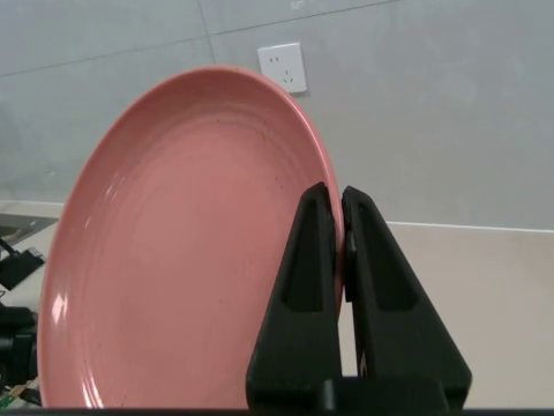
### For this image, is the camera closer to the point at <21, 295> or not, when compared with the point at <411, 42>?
Nope.

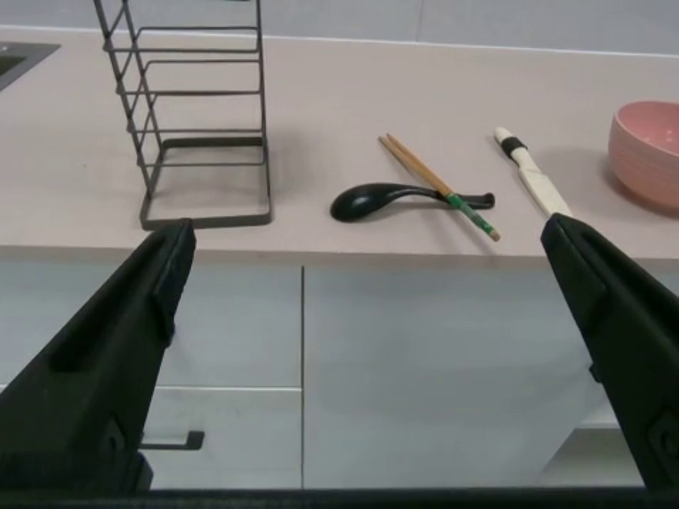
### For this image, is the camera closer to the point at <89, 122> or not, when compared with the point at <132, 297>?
Nope.

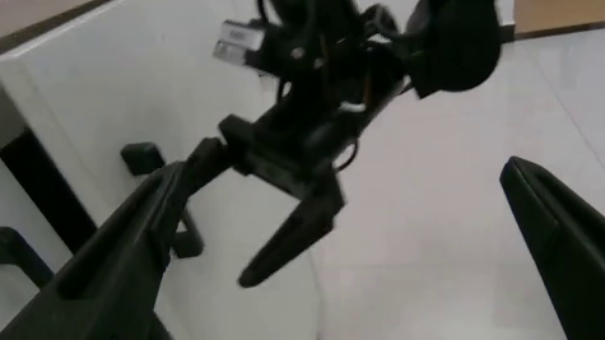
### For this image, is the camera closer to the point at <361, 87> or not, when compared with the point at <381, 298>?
Yep.

